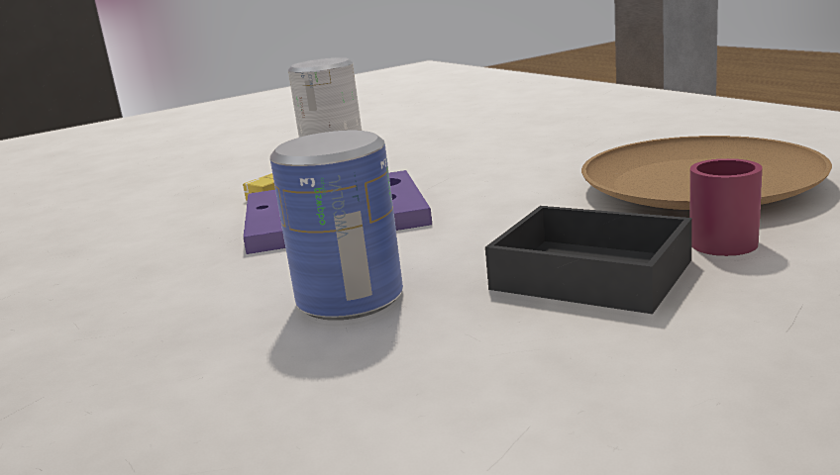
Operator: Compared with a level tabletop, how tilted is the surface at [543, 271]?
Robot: about 90°
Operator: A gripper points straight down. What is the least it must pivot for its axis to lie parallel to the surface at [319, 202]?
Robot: about 0°
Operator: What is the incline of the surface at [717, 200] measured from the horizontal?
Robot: about 90°
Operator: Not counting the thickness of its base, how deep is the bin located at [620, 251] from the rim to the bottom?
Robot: about 2.7 cm
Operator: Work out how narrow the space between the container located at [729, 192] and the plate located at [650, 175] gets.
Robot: about 1.3 cm
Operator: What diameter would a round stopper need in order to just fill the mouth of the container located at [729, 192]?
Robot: about 3.8 cm
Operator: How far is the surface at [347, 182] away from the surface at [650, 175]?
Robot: about 34.7 cm
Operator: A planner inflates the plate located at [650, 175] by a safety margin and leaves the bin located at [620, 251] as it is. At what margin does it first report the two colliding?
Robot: about 6.3 cm
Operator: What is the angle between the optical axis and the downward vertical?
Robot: about 70°
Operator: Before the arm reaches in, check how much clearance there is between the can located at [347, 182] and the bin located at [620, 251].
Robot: about 5.8 cm
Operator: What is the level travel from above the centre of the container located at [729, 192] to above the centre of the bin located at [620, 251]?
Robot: about 10.5 cm
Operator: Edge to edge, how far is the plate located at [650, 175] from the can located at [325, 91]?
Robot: about 29.3 cm
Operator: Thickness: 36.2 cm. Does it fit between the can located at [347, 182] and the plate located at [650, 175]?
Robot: no
